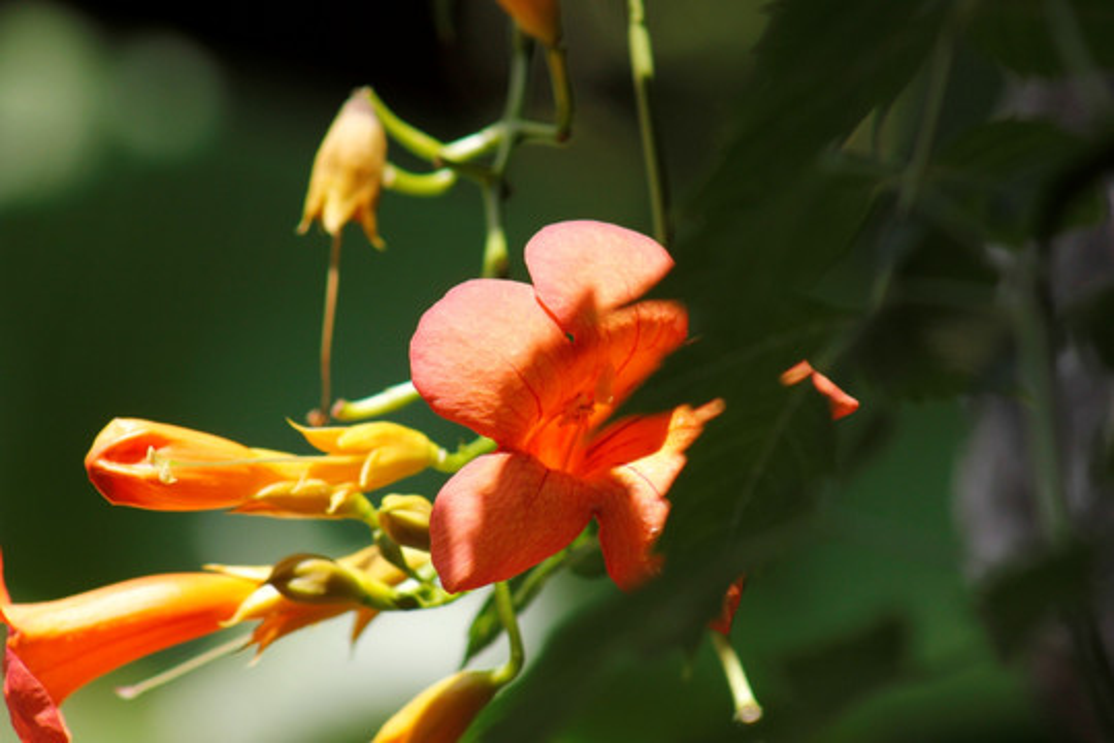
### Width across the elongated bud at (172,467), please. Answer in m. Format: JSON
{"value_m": 0.014}

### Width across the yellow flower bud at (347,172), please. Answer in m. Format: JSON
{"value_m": 0.014}

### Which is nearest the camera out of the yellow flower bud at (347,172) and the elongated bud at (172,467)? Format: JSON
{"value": "elongated bud"}

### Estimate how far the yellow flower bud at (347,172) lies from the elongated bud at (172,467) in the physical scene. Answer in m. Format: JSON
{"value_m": 0.085}

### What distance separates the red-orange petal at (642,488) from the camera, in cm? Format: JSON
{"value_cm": 28.4}

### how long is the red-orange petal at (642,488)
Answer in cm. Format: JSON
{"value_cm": 2.9}

